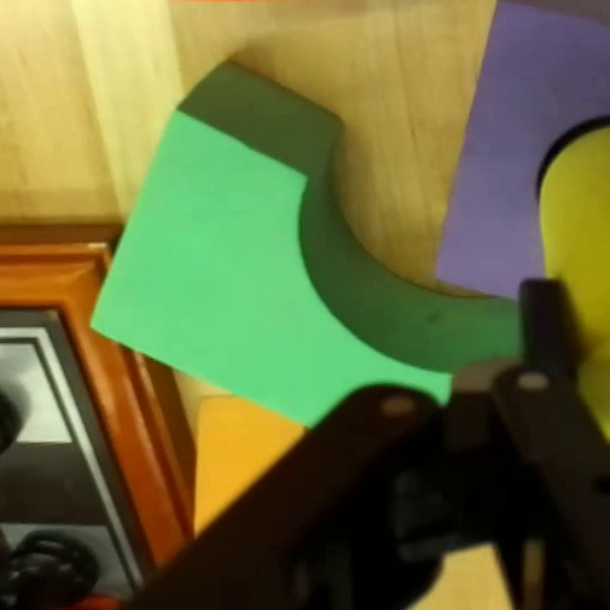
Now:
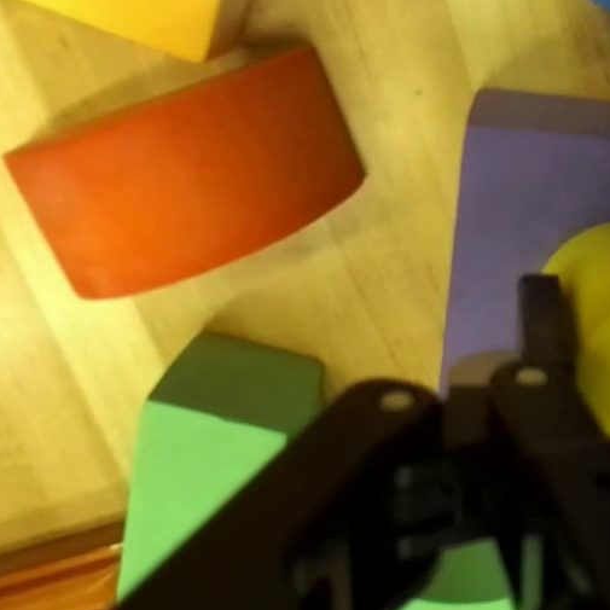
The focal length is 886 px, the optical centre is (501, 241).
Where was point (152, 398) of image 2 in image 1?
[180, 108]
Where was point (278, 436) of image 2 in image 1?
[299, 176]
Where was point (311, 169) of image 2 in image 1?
out of view
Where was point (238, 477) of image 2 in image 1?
[252, 207]
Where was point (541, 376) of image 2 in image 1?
on the gripper
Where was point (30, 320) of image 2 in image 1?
out of view
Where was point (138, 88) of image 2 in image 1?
out of view
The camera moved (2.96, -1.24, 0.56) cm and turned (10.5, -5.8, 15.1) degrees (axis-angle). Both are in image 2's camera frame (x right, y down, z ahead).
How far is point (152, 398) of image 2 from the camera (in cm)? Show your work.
Match in image 1: (180, 108)
Lens distortion: small
Corrected for the turn = (180, 108) rotated by (-10.5, 5.8, -15.1) degrees = (276, 345)
Parallax in x = 276 - 152 = 124 px
Pixels from centre = 276 - 501 = -225 px
Depth = (focal length × move right - pixels from centre × move ahead) / parallax = (886 × 2.96 - (-225) × 0.56) / 124 = (2622.56 - (-126)) / 124 = 2748.56 / 124 = 22.2 cm
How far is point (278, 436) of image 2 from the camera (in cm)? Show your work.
Match in image 1: (299, 176)
Lens distortion: small
Corrected for the turn = (299, 176) rotated by (-10.5, 5.8, -15.1) degrees = (401, 380)
Parallax in x = 401 - 278 = 123 px
Pixels from centre = 401 - 501 = -100 px
Depth = (focal length × move right - pixels from centre × move ahead) / parallax = (886 × 2.96 - (-100) × 0.56) / 123 = (2622.56 - (-56)) / 123 = 2678.56 / 123 = 21.8 cm
